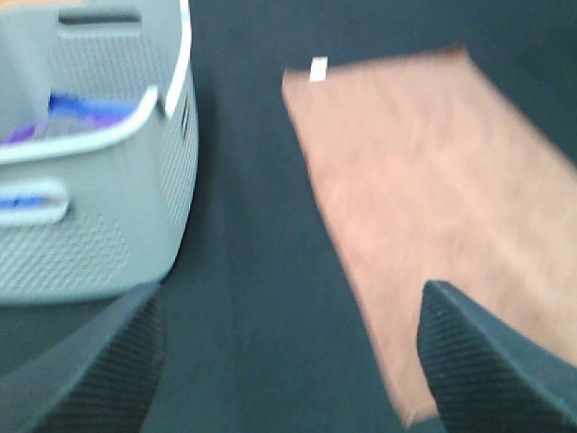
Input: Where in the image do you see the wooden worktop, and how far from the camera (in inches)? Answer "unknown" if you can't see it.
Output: unknown
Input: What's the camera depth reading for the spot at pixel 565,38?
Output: 31.0 inches.
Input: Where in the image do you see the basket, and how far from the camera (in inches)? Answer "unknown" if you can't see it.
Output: 134,214, 15.0 inches
